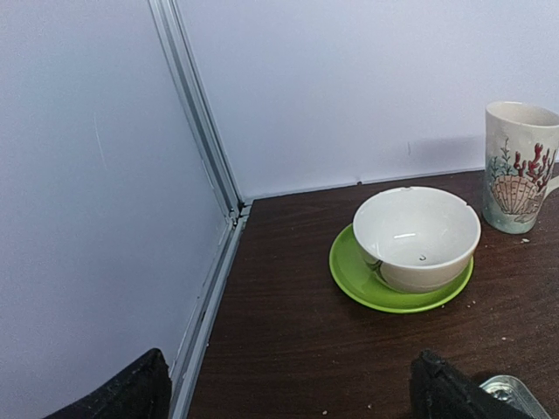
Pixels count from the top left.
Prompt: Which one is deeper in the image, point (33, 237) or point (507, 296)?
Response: Point (507, 296)

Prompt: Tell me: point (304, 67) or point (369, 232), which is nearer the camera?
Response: Point (369, 232)

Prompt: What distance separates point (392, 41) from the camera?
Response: 353 mm

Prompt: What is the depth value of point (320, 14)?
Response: 345 mm

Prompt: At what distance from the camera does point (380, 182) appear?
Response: 468 mm

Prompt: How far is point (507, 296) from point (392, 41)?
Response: 361 mm

